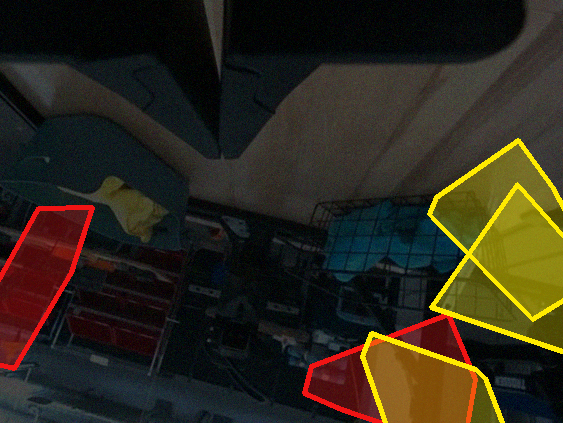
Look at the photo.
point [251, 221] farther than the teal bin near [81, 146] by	0.3 m
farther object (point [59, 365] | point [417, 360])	Point [59, 365]
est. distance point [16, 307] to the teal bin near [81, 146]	4.3 m
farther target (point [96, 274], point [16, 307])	Point [16, 307]
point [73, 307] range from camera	3.8 m
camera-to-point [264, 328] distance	2.6 m
